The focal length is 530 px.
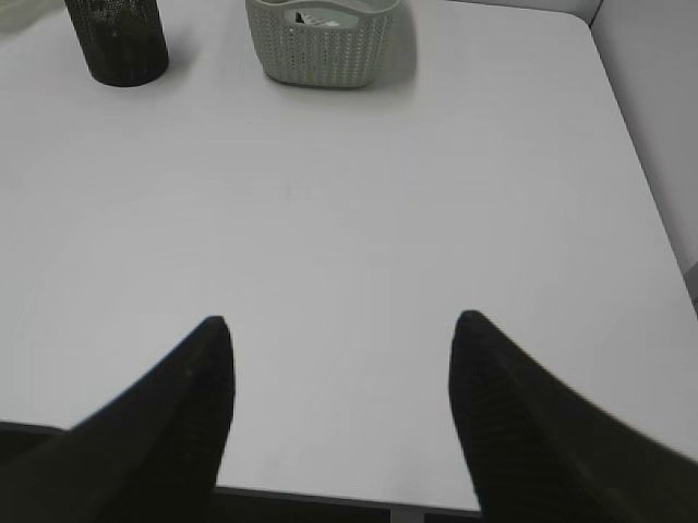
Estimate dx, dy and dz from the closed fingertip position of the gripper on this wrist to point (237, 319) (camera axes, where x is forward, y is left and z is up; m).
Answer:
(0.251, 0.078, -0.029)

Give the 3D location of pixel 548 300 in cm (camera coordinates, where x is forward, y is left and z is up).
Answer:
(40.2, -14.7, -4.4)

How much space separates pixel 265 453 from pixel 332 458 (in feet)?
0.13

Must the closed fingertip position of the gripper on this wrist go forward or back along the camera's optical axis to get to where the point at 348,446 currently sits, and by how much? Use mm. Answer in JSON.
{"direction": "forward", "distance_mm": 205}

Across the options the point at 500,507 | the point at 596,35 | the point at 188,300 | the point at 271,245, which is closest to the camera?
the point at 500,507

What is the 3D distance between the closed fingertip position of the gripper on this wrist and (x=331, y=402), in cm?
23.4

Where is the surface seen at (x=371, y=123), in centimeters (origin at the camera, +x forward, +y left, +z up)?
(51.0, -1.9, 11.2)

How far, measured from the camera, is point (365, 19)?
0.47 metres

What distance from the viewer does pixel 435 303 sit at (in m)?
0.39

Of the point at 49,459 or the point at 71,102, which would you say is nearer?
the point at 49,459

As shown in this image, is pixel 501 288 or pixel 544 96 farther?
pixel 544 96

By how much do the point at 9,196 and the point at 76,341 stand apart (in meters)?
0.15

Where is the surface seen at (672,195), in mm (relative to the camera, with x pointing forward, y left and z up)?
(469, -279, 40)

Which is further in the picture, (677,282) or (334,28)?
(334,28)

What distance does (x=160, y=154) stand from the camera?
0.47 metres

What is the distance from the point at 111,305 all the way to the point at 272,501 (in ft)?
0.56

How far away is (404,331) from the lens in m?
0.38

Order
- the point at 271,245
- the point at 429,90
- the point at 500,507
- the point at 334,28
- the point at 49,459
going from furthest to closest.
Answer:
the point at 429,90 → the point at 334,28 → the point at 271,245 → the point at 500,507 → the point at 49,459

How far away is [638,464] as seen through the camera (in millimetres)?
66

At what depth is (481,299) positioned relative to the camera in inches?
15.67

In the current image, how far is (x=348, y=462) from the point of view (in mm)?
320

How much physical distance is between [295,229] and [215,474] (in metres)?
0.33

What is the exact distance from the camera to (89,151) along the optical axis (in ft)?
1.51

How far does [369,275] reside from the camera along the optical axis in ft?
1.32

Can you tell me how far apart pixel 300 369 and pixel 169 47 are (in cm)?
38.8

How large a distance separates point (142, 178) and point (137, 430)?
0.41 m

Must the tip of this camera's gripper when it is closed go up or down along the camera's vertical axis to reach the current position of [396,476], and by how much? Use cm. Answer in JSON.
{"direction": "down", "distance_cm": 11.3}
